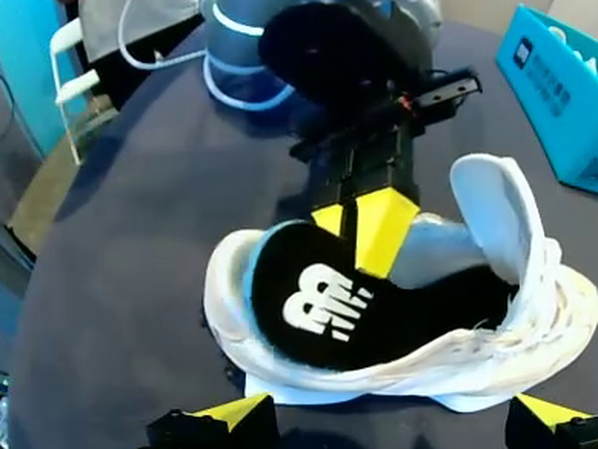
Query: Which is at a greater distance from the camera, the point at <240, 171> or the tongue at <503, 211>?
1) the tongue at <503, 211> 2) the point at <240, 171>
Result: 2)
Query: Please report the distance between the lens and the point at <348, 337>.
1) 0.144 meters 2) 0.334 meters 3) 0.094 meters 4) 0.219 meters
Result: 1)
Query: How far does the tongue at <503, 211> sit from the point at <260, 425>?
1) 0.125 meters 2) 0.271 meters 3) 0.587 meters 4) 0.058 meters
Result: 1)
Query: How far back from the lens is the point at <389, 109>?
1) 0.278 meters 2) 0.469 meters 3) 0.790 meters 4) 0.165 meters
Result: 4)
